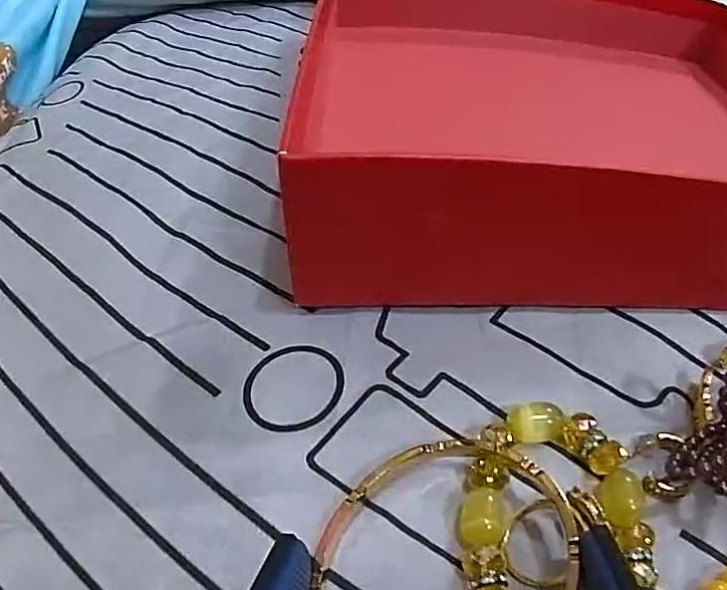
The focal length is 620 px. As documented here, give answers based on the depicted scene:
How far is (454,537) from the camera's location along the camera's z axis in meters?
0.126

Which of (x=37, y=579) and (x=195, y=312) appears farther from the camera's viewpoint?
(x=195, y=312)

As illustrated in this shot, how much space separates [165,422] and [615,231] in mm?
125

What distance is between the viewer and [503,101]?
27.1cm

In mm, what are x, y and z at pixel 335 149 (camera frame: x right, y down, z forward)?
(-11, -56, 234)

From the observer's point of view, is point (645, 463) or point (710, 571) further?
point (645, 463)

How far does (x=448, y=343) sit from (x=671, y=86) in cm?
24.4

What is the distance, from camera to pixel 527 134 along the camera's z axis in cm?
24.8

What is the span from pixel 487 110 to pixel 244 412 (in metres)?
0.178

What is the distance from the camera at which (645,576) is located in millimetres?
111

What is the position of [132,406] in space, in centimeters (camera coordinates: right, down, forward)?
(-6.0, 2.7, 15.0)

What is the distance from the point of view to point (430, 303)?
6.74 inches

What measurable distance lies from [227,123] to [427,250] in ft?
0.453

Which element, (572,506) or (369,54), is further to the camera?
(369,54)

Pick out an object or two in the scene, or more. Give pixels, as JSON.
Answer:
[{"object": "bangle", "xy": [438, 583]}]

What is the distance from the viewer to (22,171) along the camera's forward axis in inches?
9.21

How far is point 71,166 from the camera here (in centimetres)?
23.2

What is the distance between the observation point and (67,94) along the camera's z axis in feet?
0.942
